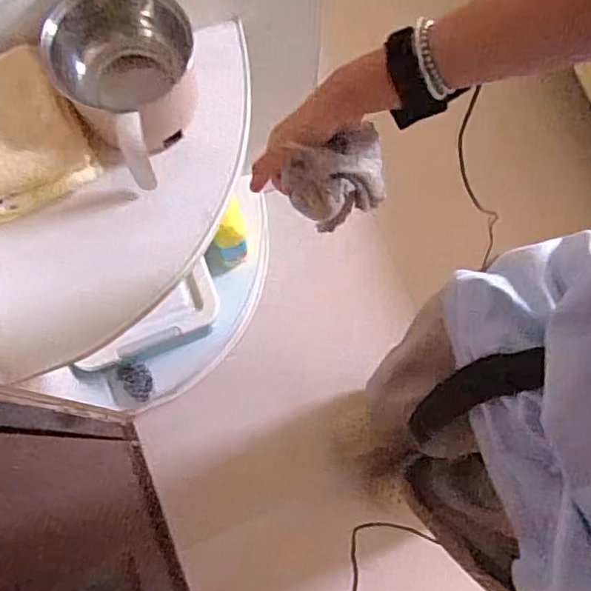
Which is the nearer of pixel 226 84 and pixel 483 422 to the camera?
pixel 483 422

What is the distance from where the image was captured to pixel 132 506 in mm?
1187

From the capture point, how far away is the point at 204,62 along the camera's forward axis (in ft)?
2.61

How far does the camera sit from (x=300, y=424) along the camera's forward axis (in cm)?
135.5

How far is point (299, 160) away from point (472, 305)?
187 mm

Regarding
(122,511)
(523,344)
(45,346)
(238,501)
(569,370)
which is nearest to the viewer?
(569,370)

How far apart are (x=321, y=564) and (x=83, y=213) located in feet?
2.99

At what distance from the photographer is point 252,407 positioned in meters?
1.33

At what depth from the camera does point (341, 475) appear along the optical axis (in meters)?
1.34

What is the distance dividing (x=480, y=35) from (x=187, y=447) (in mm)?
1072

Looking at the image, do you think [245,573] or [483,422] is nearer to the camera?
[483,422]

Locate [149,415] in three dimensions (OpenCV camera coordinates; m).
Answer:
(-0.308, 0.257, 1.263)

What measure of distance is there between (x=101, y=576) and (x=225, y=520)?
31.1 cm

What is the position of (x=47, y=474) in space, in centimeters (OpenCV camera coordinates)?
(-45.7, 33.2, 110.4)

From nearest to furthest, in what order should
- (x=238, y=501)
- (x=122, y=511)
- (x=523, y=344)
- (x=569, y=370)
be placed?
(x=569, y=370)
(x=523, y=344)
(x=122, y=511)
(x=238, y=501)

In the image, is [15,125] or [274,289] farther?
[274,289]

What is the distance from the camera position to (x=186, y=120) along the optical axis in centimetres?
80.7

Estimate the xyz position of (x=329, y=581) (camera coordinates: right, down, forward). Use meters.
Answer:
(0.075, 0.620, 1.265)

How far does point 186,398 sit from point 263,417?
0.586ft

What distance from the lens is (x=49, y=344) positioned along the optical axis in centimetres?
74.5

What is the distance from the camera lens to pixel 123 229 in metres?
0.79

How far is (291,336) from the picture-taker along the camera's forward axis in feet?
4.37

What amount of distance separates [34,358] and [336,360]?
0.75 meters
